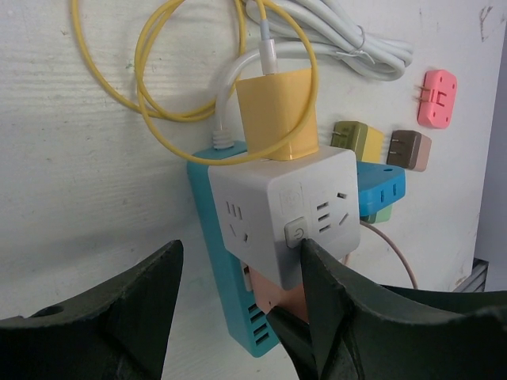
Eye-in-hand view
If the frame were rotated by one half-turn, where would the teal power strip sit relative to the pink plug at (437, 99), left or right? right
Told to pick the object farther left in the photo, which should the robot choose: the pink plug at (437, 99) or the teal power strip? the teal power strip
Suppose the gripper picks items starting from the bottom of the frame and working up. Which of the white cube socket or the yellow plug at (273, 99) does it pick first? the white cube socket
